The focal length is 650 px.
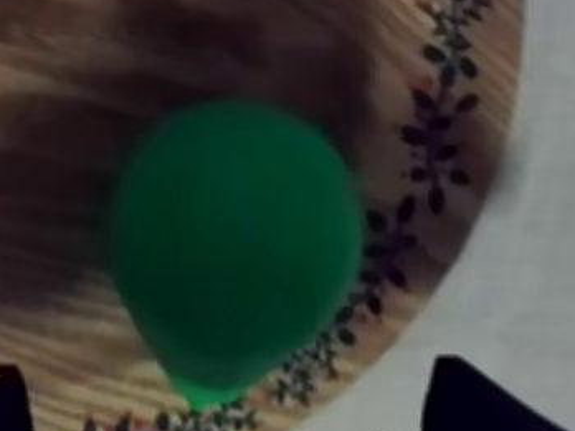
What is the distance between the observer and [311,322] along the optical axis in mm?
139

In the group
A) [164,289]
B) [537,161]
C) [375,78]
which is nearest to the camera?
[164,289]

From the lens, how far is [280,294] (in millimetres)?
132

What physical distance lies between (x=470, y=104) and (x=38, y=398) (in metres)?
0.158

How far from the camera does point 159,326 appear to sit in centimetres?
13.8

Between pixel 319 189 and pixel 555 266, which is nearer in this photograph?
pixel 319 189

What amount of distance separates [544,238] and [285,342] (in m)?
0.115

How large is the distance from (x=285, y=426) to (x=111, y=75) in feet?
0.399

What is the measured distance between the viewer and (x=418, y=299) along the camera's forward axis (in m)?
0.195

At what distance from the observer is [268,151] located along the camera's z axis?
0.132 m

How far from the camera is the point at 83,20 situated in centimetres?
15.6

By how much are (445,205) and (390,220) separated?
0.017 metres

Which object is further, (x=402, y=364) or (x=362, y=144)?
(x=402, y=364)

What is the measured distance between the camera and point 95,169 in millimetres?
171

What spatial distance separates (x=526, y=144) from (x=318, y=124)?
0.229 ft

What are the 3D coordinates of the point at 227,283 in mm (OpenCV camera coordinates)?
(-12, 14, 130)

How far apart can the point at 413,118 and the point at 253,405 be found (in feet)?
0.330

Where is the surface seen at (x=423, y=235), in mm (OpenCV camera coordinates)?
(40, 6, 188)

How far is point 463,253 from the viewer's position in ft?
0.671

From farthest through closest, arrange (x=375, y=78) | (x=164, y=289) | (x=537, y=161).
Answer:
(x=537, y=161) > (x=375, y=78) > (x=164, y=289)

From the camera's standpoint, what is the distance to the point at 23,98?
6.29 inches

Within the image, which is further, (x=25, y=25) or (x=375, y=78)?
(x=375, y=78)

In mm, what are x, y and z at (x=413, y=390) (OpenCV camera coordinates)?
(46, 62, 221)
